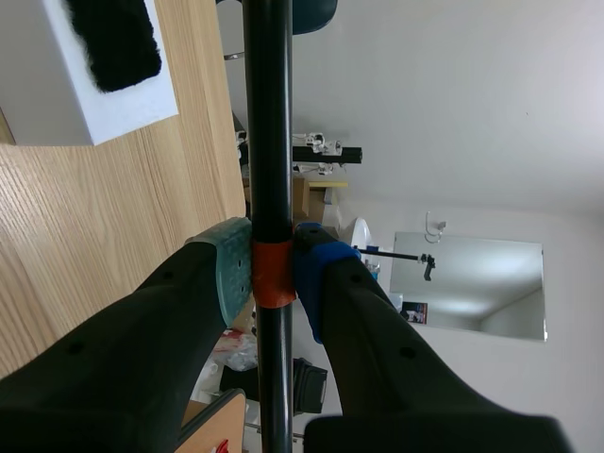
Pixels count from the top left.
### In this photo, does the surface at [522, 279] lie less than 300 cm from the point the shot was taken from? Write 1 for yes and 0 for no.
1

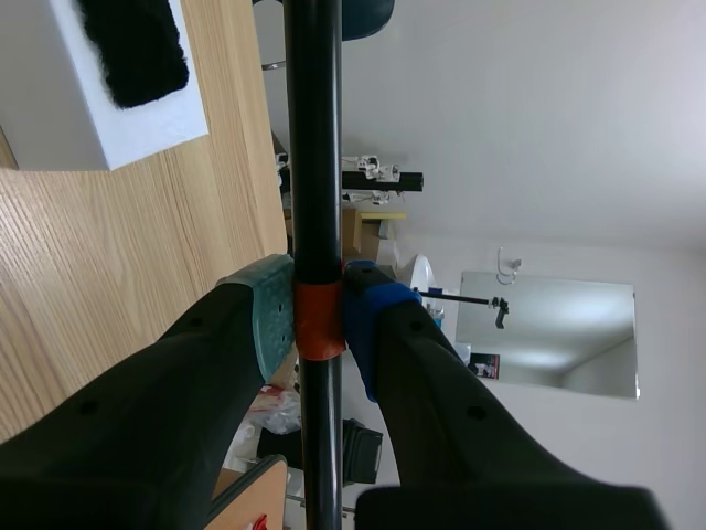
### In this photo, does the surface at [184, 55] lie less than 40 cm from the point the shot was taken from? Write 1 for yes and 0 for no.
1

